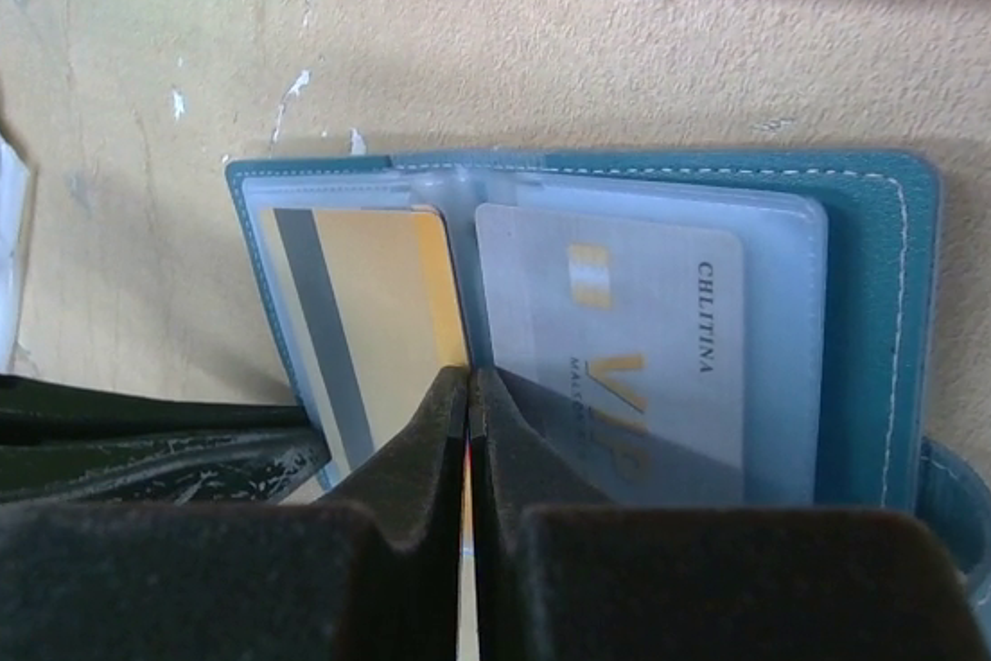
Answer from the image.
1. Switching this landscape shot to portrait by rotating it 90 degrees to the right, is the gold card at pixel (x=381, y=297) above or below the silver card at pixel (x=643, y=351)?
above
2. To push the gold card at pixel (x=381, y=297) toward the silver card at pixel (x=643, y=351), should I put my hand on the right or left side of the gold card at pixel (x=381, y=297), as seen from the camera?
left
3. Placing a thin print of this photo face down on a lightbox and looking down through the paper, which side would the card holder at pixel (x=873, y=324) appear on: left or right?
left
